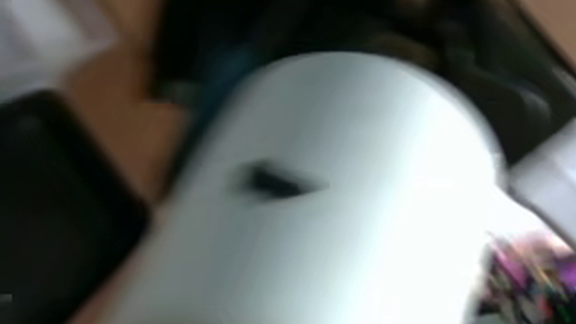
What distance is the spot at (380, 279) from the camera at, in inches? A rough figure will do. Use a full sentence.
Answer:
The estimated depth of the spot at (380, 279) from the camera is 4 inches.
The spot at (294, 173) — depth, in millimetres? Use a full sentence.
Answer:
The spot at (294, 173) sits 121 millimetres from the camera.
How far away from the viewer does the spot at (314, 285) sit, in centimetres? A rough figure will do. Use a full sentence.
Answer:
Looking through the camera, the spot at (314, 285) is about 10 centimetres away.
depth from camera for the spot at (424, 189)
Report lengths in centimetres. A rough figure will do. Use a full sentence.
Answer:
Relative to the camera, the spot at (424, 189) sits at a depth of 12 centimetres.
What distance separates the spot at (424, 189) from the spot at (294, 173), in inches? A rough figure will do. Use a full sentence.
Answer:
As the crow flies, the spot at (424, 189) to the spot at (294, 173) is 1 inch.
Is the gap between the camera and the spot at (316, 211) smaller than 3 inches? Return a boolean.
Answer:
false
